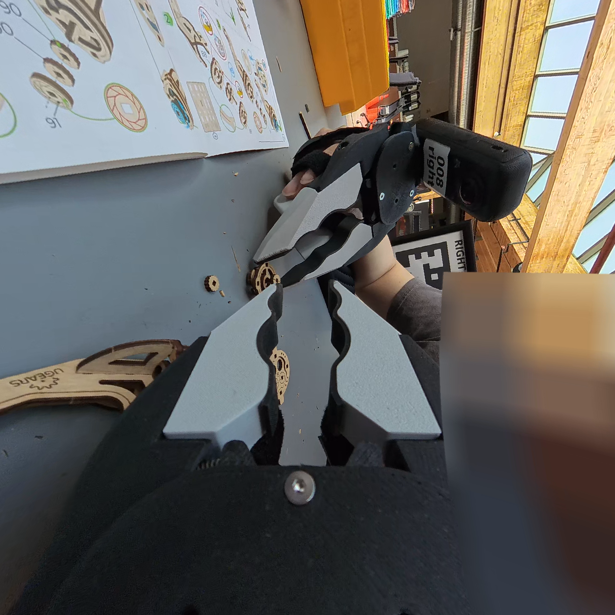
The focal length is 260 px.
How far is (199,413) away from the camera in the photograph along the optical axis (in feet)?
0.223

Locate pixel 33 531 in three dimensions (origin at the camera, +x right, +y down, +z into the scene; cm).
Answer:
(-8.2, 6.7, 7.7)

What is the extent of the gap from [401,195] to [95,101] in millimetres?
210

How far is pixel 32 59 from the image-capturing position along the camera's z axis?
0.246ft

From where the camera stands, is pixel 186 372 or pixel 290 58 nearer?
pixel 186 372

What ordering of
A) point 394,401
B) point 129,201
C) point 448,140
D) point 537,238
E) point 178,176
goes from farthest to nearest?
point 537,238 → point 448,140 → point 178,176 → point 129,201 → point 394,401

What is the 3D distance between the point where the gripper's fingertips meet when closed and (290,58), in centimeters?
31.2

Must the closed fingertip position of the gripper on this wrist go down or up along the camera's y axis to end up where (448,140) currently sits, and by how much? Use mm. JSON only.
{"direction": "up", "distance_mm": 106}

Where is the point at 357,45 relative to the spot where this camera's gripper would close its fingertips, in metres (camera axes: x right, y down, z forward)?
(0.070, -0.348, 0.203)

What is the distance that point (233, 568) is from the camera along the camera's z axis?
0.041m

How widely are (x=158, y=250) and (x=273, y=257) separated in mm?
79

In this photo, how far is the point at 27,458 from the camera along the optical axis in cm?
7.7

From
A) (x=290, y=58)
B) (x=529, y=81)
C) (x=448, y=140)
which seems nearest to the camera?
(x=448, y=140)

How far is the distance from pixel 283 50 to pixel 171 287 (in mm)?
316

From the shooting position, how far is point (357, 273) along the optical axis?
18.04 inches

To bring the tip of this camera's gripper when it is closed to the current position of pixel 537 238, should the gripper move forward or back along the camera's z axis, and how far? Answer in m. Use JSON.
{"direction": "forward", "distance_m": 3.845}

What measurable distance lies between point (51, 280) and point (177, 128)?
8.4 cm

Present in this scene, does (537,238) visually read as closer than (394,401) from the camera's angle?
No

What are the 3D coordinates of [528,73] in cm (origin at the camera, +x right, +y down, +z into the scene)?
(420.8, -446.4, 491.6)

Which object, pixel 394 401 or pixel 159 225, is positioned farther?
pixel 159 225

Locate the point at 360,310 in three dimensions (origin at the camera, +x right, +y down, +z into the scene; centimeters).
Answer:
(2.2, 0.1, 10.8)

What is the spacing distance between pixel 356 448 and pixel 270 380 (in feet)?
0.100

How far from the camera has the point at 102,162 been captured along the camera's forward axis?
9.1 cm

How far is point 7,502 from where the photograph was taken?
0.073m

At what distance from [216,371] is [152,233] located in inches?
3.19

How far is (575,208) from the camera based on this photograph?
3.629 metres

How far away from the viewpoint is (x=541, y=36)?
461.6cm
